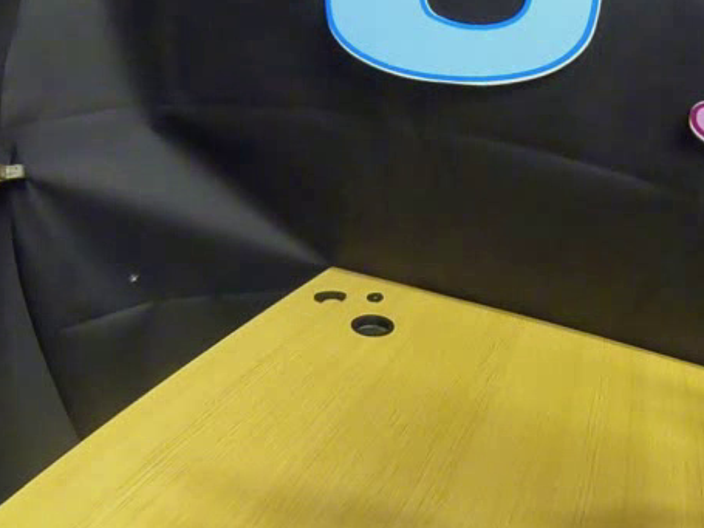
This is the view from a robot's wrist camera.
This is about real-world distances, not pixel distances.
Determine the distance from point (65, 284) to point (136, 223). Roughly 6.1 inches.
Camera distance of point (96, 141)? Roughly 25.8 inches.
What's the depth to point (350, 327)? Roughly 24.4 inches.
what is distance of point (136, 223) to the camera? Roughly 27.6 inches.
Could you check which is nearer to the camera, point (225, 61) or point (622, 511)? Point (622, 511).
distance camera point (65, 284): Roughly 26.9 inches.
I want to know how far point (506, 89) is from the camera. Roughly 18.8 inches.
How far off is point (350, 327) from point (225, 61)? Roughly 17.1 inches.
